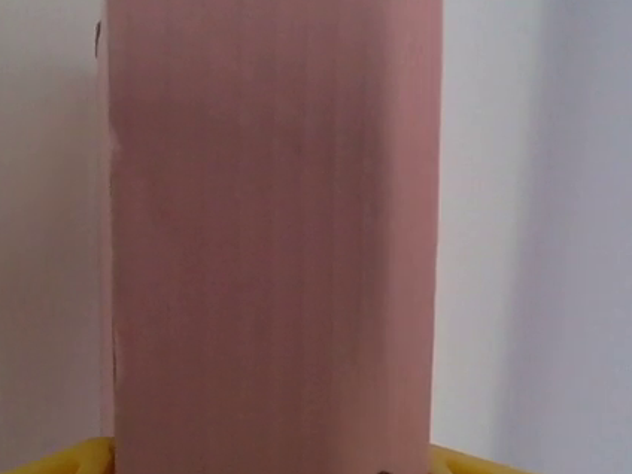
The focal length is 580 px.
What's the z-distance of the spot at (497, 130) from the camera in mm? Number only. -> 386
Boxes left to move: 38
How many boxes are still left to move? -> There are 38 boxes left to move.
For this image, determine the depth of the paper box at (270, 261). Give it in mm. Number only. -> 69
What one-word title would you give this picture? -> Close-up
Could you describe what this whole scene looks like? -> A tall, plain, dusty-pink block or box fills the middle of the view, running from the top edge to the bottom. Yellow gripper parts peek in at the two lower corners. Behind it is a pale, plain background that turns faintly lavender on the right.
